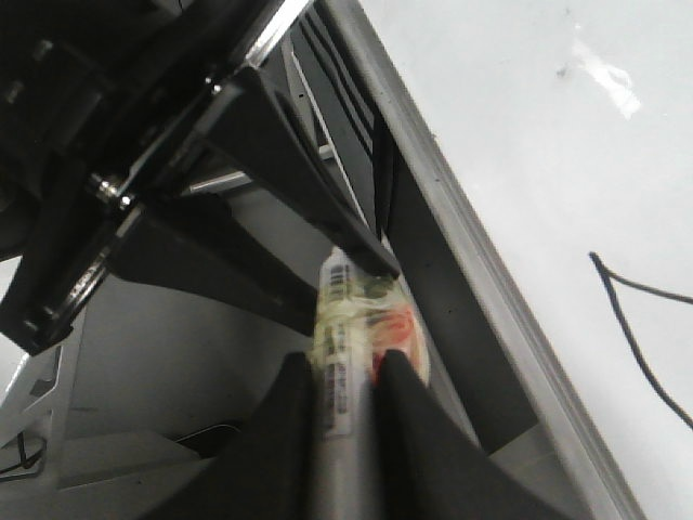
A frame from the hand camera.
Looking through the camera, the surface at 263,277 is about 6 inches away.
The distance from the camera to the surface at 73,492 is 20 inches.
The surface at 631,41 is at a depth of 8 inches.
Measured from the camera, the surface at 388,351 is 4 inches away.
